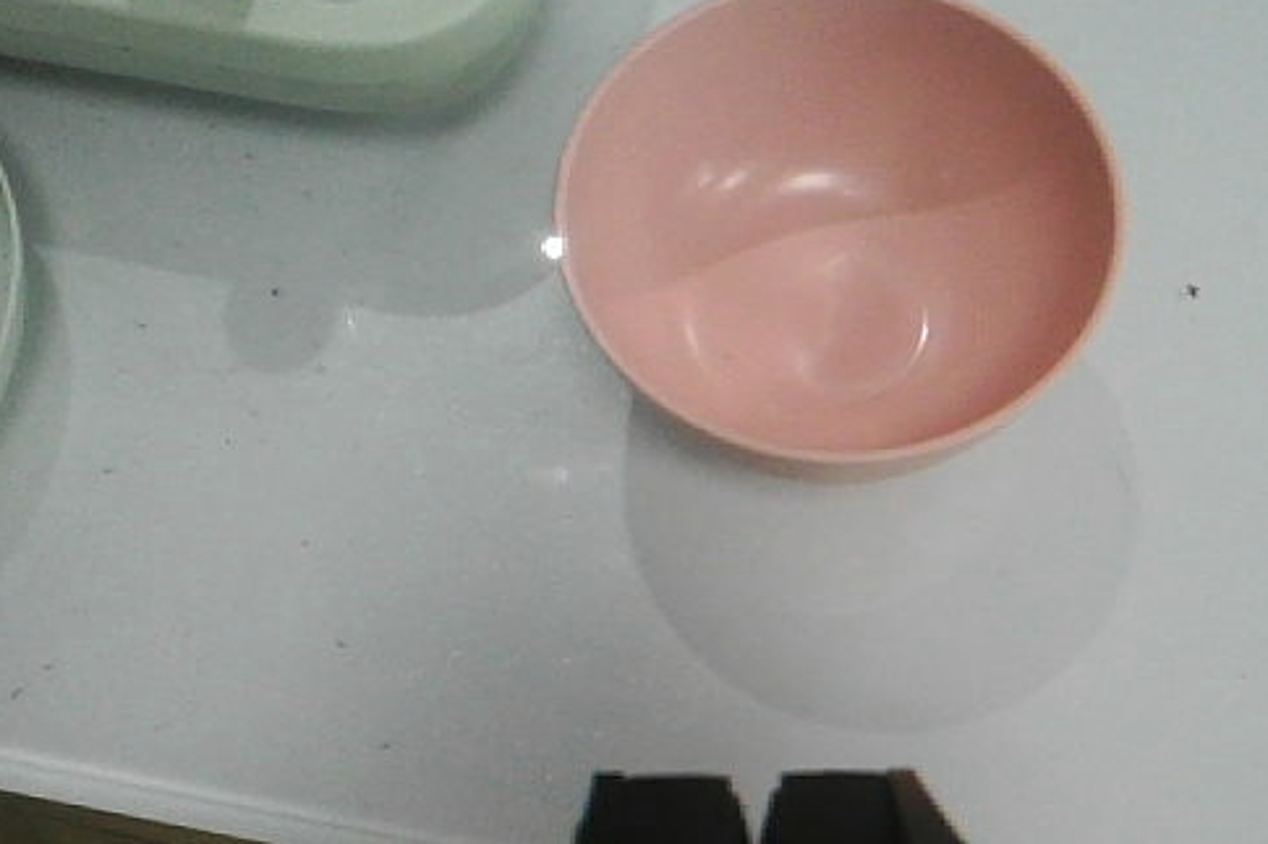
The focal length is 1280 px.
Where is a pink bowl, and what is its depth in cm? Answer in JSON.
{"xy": [835, 212], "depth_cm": 34.7}
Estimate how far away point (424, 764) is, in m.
0.320
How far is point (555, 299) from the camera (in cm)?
36.5
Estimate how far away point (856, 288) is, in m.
0.343
